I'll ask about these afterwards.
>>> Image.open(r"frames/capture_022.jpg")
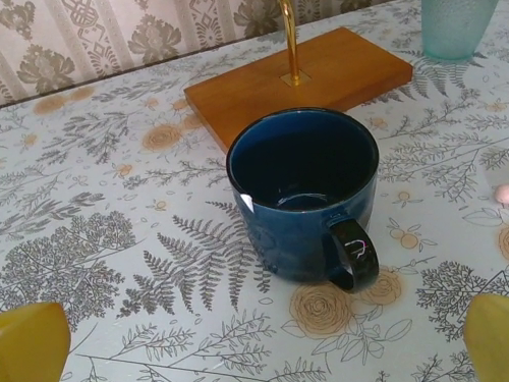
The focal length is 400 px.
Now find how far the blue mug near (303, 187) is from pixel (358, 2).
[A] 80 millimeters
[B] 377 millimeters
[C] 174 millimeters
[B]
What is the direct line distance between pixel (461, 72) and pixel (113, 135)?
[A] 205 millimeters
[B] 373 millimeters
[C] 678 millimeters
[B]
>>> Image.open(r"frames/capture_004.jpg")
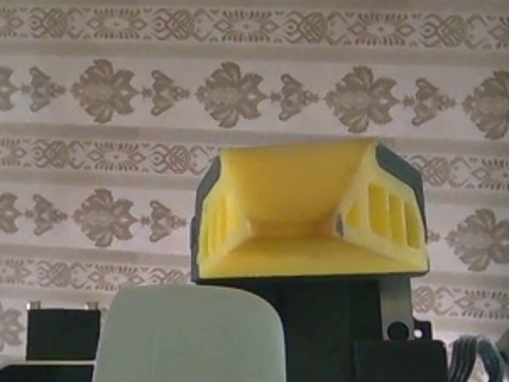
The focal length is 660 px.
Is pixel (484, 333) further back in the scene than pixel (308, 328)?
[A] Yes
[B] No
[A]
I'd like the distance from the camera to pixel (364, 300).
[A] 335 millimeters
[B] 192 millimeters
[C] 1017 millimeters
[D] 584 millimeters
[B]
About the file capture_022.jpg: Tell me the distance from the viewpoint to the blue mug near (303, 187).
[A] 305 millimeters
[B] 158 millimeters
[A]
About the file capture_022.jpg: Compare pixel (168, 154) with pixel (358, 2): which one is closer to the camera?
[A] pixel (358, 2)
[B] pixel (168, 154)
[B]
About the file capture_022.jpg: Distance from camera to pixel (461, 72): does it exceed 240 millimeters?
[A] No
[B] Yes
[B]
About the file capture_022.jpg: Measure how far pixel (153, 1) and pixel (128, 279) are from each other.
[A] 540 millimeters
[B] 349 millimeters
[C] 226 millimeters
[B]
